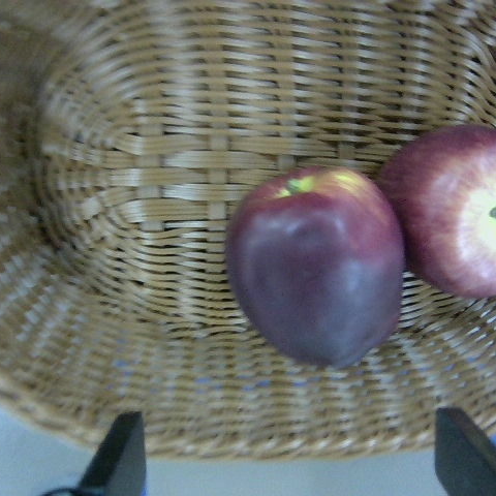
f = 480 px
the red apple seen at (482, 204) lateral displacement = Right: 8 cm
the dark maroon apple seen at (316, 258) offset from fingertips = Right: 1 cm; up: 5 cm; forward: 3 cm
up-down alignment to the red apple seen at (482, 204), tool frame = Up: 7 cm
